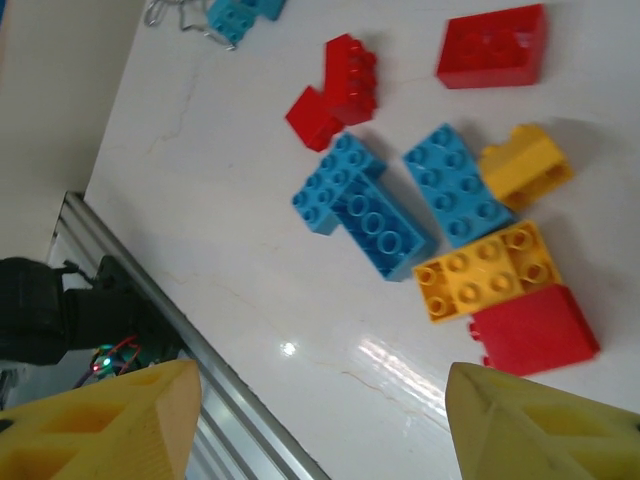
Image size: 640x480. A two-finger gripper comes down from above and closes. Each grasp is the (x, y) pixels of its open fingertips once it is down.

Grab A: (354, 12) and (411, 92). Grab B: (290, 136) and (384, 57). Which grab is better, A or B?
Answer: B

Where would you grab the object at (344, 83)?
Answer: [[291, 138], [386, 56]]

